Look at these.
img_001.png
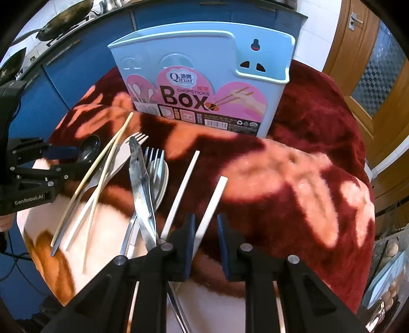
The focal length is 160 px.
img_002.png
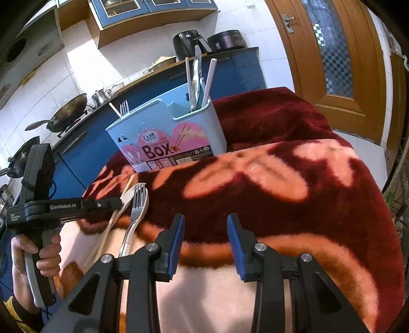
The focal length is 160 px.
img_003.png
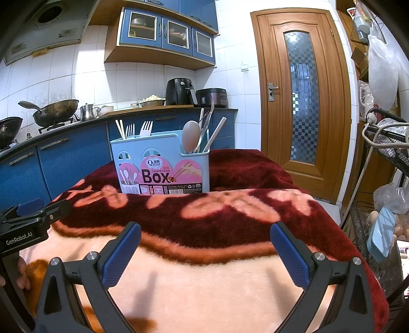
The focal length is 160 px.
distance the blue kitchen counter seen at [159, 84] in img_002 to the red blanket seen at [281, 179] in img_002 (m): 0.795
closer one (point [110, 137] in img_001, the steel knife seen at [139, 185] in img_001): steel knife seen at [139, 185] in img_001
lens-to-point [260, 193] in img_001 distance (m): 0.133
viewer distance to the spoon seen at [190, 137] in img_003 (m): 0.228
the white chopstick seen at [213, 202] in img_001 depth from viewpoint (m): 0.128
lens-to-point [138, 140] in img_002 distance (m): 0.233
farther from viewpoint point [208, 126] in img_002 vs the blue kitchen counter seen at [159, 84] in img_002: blue kitchen counter seen at [159, 84] in img_002
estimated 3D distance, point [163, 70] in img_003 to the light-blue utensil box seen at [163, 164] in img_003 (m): 1.496
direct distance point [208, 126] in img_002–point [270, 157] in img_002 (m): 0.092
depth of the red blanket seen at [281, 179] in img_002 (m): 0.145
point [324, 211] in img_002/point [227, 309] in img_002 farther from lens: point [324, 211] in img_002
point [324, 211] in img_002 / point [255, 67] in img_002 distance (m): 1.443
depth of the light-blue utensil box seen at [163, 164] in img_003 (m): 0.262
